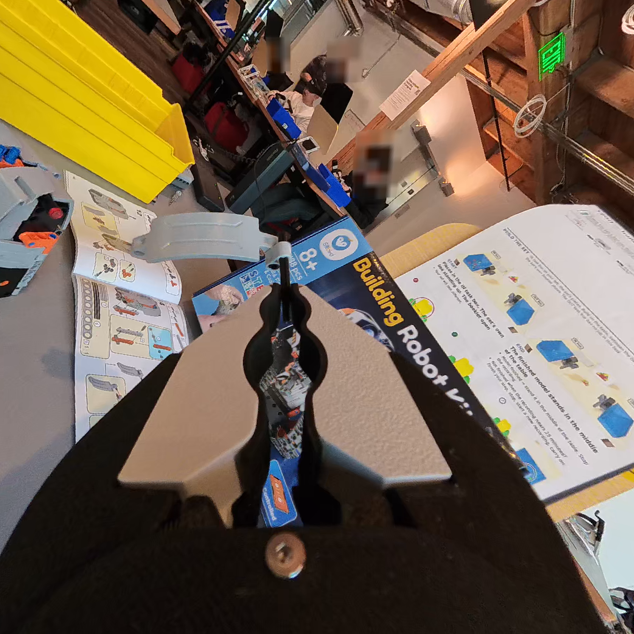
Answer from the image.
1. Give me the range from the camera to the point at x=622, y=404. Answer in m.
0.358
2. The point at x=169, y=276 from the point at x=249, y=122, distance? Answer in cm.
401.8
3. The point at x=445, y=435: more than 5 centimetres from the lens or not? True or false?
True
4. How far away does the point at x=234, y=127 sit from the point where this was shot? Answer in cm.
365.4
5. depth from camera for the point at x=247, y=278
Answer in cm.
41.6
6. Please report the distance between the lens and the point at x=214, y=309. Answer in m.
0.405
